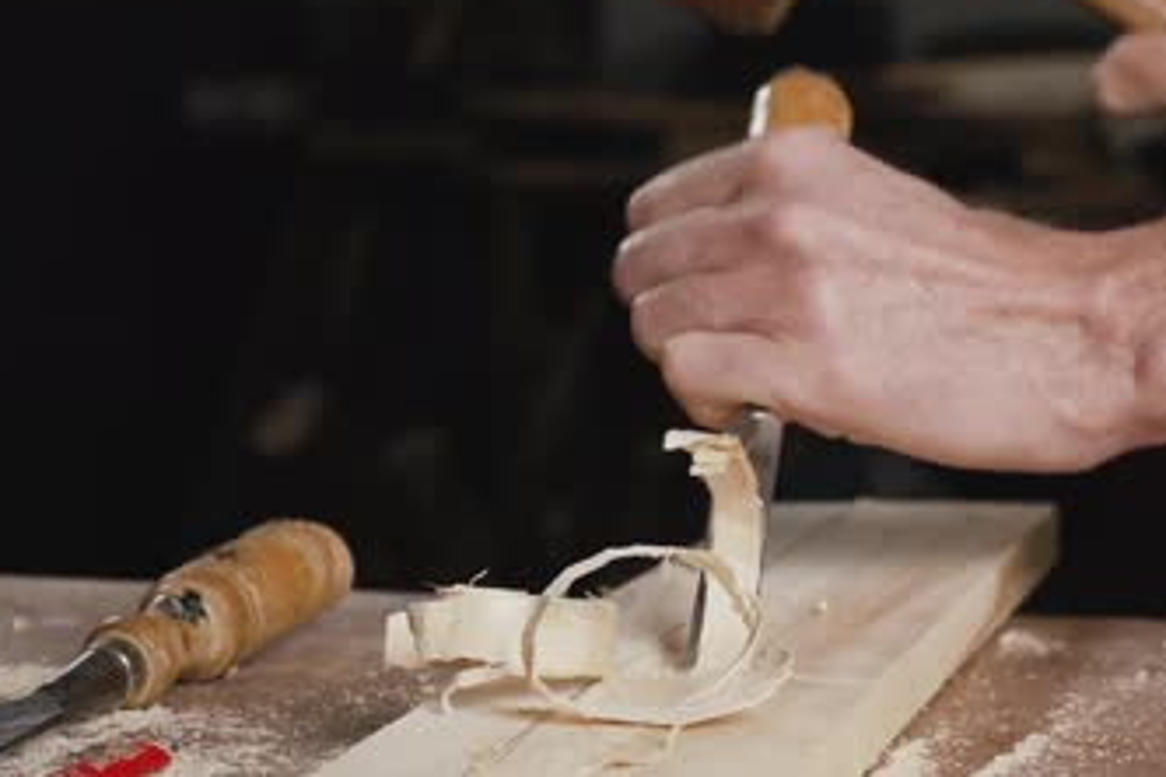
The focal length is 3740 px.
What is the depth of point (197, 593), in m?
1.316
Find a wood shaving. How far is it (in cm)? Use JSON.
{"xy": [597, 628], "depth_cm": 122.4}
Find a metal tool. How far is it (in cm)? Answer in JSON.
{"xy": [761, 425], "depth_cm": 134.1}
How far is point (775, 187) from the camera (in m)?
1.355
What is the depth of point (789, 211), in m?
1.340
